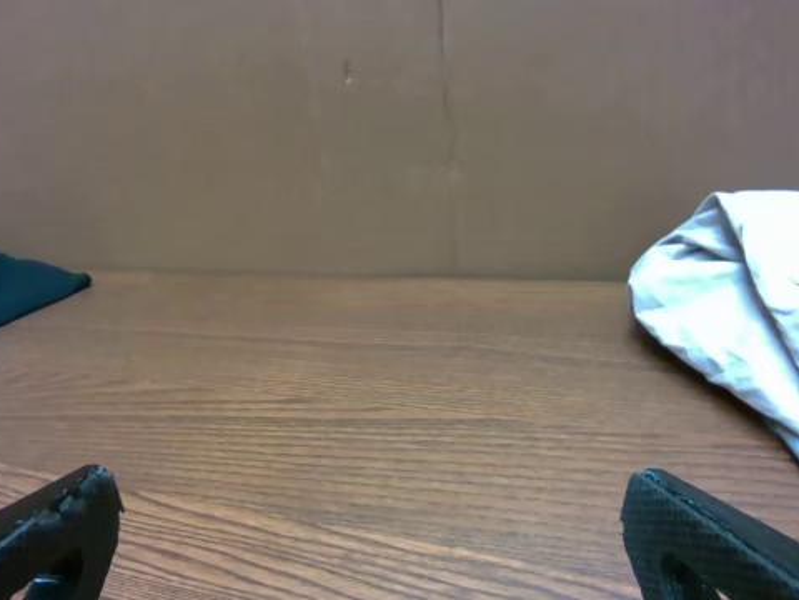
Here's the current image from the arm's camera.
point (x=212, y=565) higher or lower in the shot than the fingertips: Lower
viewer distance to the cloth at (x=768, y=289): 0.36 meters
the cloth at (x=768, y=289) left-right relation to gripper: Right
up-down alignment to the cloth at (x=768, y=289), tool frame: Down: 0.07 meters
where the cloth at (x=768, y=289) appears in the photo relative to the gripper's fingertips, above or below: Above
